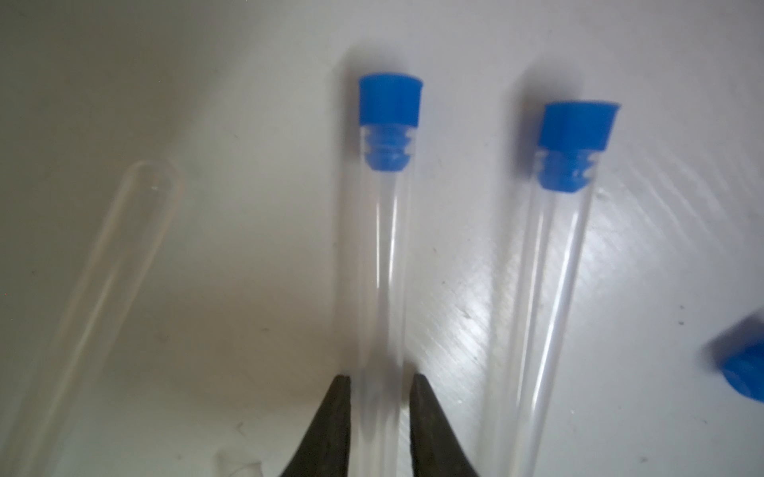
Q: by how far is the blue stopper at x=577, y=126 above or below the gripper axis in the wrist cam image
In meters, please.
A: Offset is 0.081 meters up.
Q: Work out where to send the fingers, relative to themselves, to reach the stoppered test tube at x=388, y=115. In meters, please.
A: Move the gripper 0.002 meters right, 0.084 meters up and 0.012 meters forward.
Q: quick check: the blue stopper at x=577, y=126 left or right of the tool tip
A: Right.
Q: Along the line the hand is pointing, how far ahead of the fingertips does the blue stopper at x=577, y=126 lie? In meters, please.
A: Around 0.009 meters forward.
